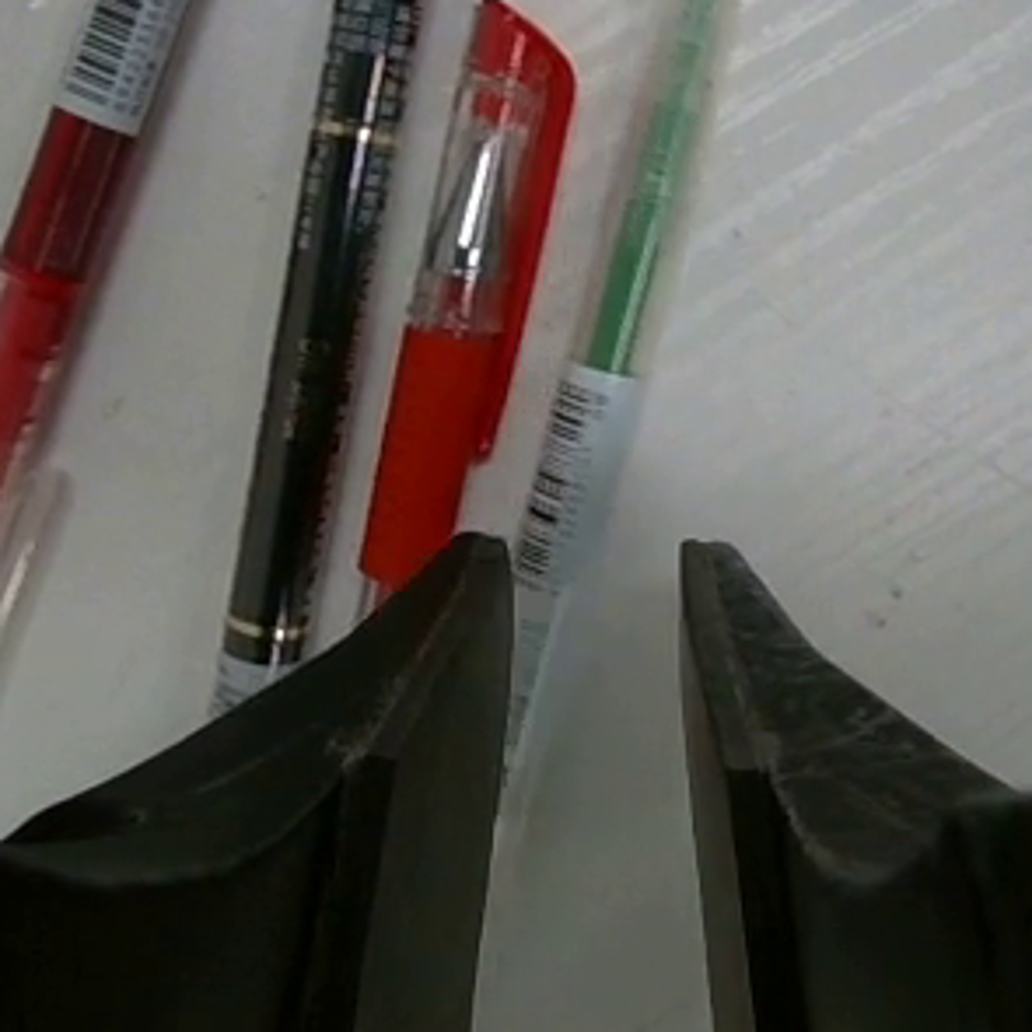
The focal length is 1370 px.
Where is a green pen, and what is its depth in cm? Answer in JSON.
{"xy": [599, 397], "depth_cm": 15.9}
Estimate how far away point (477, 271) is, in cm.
15.3
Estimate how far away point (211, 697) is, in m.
0.162
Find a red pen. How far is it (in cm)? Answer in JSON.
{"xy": [488, 204], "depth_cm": 15.2}
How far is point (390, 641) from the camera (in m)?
0.109
